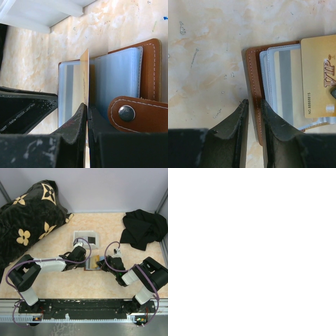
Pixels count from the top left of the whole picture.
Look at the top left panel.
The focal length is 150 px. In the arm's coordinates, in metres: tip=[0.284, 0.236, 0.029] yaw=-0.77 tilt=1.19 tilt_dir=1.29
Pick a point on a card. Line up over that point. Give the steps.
Card: pixel (85, 77)
Where the gripper would land: (102, 105)
Error right in the image ≈ -0.009 m
Error up in the image ≈ 0.030 m
Image right, in the arm's axes = (cos(yaw), sin(yaw)) = (cos(-0.77), sin(-0.77)) = (0.718, -0.696)
Image up, in the arm's axes = (-sin(yaw), cos(yaw)) = (0.696, 0.718)
Move = error right · image right + error up · image up = -0.009 · (0.718, -0.696) + 0.030 · (0.696, 0.718) = (0.014, 0.028) m
New position = tip + move = (0.284, 0.236) + (0.014, 0.028) = (0.298, 0.264) m
Length of the move = √(0.014² + 0.028²) = 0.031 m
Lined up before the move (within 0.02 m)? 0.031 ≥ 0.02, so no
